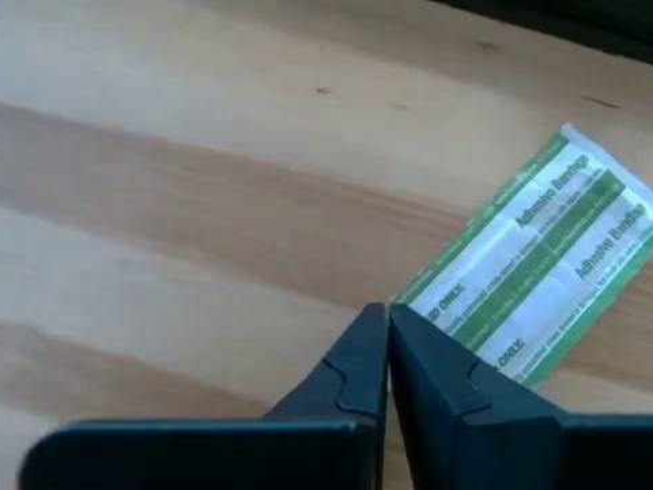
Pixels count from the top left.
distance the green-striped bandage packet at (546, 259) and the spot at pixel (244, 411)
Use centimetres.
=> The distance of the green-striped bandage packet at (546, 259) from the spot at pixel (244, 411) is about 8.4 cm.
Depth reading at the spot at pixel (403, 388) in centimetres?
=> Relative to the camera, the spot at pixel (403, 388) sits at a depth of 8.5 cm.
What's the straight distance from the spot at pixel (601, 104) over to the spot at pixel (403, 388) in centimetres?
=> The straight-line distance between the spot at pixel (601, 104) and the spot at pixel (403, 388) is 10.0 cm.
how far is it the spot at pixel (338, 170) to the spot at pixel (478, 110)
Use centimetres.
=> Going straight from the spot at pixel (338, 170) to the spot at pixel (478, 110) covers 4.3 cm.
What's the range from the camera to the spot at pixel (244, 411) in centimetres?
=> From the lens, the spot at pixel (244, 411) is about 10.5 cm away.
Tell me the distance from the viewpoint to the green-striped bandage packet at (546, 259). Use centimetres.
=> The green-striped bandage packet at (546, 259) is at a depth of 11.1 cm.
